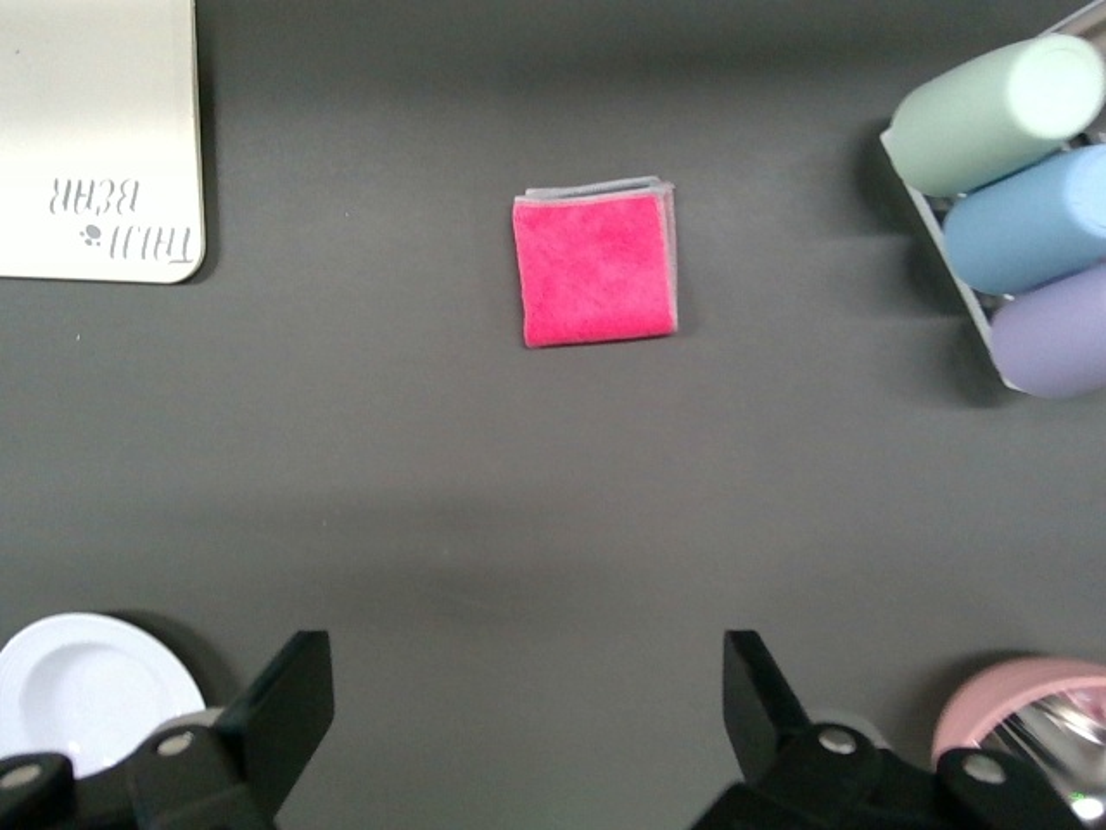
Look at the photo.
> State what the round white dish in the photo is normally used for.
Serving or holding food
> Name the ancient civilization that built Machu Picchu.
The Inca
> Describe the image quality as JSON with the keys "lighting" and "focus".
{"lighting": "even indoor light with soft shadows", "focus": "slightly soft"}
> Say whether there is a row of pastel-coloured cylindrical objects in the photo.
Yes, pastel-coloured cylindrical objects sit side by side in a container.
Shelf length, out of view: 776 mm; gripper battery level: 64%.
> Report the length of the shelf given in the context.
The shelf is 776 mm long.
> Planning a pinch grasp: is the pink cloth seen at column 597, row 267 narrower than the 0.071 metres finger gap? Reply YES or NO.
NO
